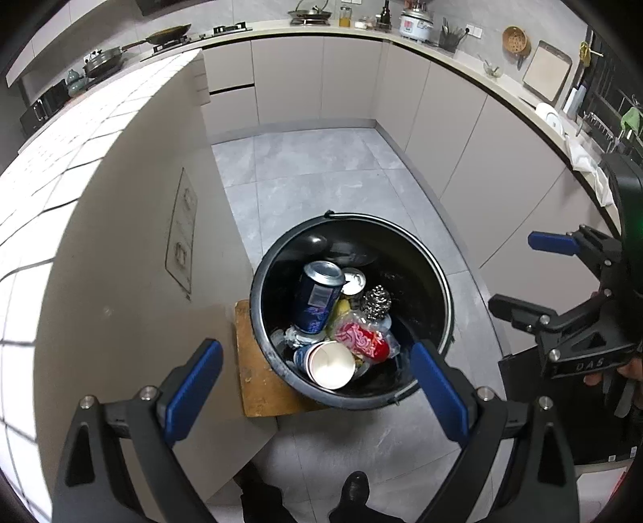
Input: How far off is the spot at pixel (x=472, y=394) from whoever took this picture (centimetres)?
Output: About 6.6 centimetres
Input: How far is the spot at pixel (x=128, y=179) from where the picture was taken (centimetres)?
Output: About 14.6 centimetres
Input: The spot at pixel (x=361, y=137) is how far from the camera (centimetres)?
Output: About 156.4 centimetres
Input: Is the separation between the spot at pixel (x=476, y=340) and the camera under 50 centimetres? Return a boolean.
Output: False
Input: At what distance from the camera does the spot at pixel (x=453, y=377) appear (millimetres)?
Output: About 77 millimetres
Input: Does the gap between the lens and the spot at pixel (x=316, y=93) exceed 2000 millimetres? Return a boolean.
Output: False
